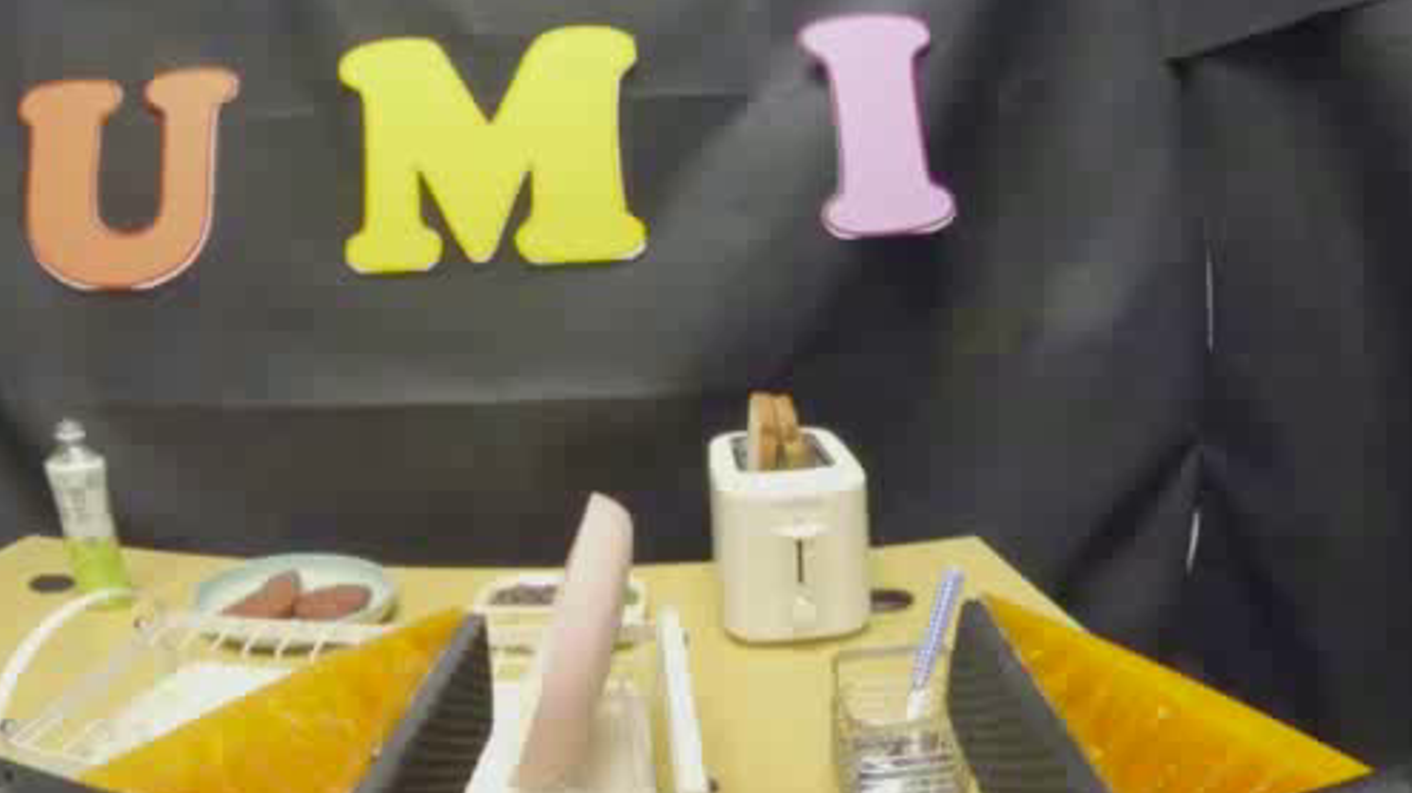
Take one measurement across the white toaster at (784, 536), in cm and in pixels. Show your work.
Actual span: about 12.2 cm
Opposite edges: (714, 539), (865, 533)
Span in pixels = sqrt((865 - 714)^2 + (539 - 533)^2) = 151 px
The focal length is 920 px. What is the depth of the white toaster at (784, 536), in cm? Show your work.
Distance = focal length * actual span / span in pixels = 920 * 12.2 / 151 = 74.3 cm
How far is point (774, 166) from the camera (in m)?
1.071
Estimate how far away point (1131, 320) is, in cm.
109.5
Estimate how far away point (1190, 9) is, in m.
1.069
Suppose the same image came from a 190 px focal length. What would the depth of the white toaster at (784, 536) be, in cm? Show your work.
Distance = focal length * actual span / span in pixels = 190 * 12.2 / 151 = 15.4 cm
